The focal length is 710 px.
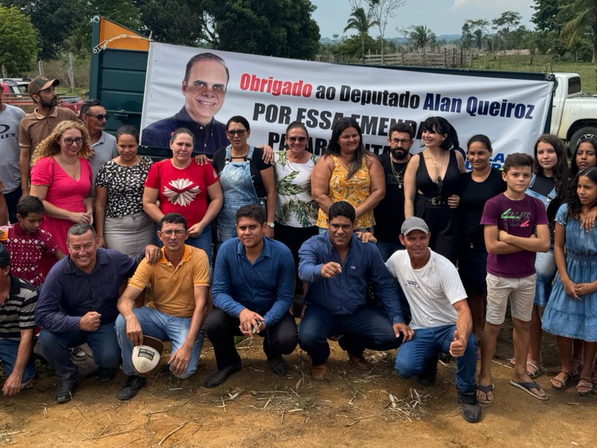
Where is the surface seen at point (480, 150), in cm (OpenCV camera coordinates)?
(127, -51, 489)

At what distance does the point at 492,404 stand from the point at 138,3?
55.5m

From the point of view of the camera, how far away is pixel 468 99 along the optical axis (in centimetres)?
634

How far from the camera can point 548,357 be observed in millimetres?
5528

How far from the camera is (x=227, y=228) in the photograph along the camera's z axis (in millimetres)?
5534

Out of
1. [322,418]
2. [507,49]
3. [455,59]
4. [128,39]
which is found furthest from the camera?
[507,49]

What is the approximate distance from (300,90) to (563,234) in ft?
9.52

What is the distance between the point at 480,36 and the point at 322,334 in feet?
171

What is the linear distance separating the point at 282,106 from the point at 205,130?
2.51ft

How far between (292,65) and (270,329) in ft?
9.18

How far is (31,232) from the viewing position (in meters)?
5.00

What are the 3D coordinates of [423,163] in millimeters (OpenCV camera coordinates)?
(917, -443, 5138)

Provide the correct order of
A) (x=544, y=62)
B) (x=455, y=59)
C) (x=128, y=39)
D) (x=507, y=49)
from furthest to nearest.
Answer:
1. (x=507, y=49)
2. (x=544, y=62)
3. (x=455, y=59)
4. (x=128, y=39)

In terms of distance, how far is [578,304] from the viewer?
4.77 metres

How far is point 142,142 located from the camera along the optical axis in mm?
6790

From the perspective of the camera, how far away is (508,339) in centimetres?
599

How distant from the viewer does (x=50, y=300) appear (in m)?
4.76

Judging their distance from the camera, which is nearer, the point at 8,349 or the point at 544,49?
the point at 8,349

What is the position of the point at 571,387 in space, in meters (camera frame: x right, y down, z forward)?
(1.89, 1.13, 4.98)

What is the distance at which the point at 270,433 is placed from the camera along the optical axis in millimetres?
4318

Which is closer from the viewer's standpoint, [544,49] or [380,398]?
[380,398]

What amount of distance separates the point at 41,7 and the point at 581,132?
34.4 meters
